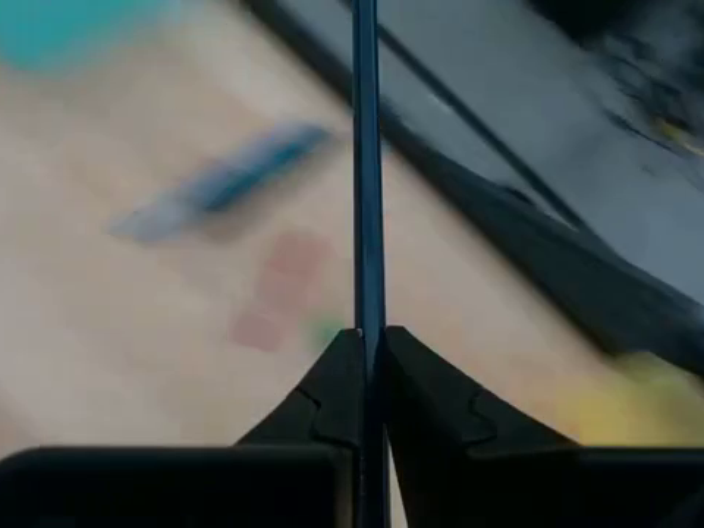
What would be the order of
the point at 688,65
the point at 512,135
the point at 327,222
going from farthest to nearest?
the point at 688,65 → the point at 512,135 → the point at 327,222

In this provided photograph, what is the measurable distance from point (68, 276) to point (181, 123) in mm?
127

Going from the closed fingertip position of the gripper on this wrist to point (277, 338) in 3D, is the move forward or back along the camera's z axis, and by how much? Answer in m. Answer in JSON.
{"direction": "forward", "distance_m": 0.188}

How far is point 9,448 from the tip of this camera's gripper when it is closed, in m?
0.217

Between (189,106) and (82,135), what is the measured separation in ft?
0.241

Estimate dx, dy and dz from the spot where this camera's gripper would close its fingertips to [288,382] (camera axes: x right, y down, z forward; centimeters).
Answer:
(-4.4, 5.4, 18.1)

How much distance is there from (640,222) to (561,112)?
1.619 ft

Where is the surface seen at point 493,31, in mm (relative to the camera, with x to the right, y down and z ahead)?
(534, -884, 1833)

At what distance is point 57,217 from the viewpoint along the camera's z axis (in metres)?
0.264

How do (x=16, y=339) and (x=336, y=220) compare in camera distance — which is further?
(x=336, y=220)

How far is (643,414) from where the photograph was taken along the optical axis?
0.330 m

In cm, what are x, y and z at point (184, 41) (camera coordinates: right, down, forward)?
(-12.3, -16.2, 33.9)

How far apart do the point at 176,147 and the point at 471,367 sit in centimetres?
25.9

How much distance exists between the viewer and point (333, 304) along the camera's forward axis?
322 mm

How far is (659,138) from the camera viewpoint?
1.940 m

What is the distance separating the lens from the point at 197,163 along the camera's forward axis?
0.312m

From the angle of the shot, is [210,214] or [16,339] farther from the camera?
[210,214]

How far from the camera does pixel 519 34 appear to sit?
1.888m

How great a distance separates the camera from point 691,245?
72.31 inches

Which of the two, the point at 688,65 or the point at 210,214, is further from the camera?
the point at 688,65

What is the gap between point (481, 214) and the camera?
390 mm

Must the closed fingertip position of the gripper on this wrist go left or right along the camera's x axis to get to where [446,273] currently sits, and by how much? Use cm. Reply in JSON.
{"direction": "right", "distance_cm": 6.8}

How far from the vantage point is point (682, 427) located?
341 millimetres

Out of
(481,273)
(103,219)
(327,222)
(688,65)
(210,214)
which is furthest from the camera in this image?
(688,65)

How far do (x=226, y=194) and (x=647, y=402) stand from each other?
0.317 m

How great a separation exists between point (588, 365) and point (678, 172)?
194.9 centimetres

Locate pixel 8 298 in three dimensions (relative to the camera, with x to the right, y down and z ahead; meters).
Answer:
(-0.183, 0.018, 0.241)
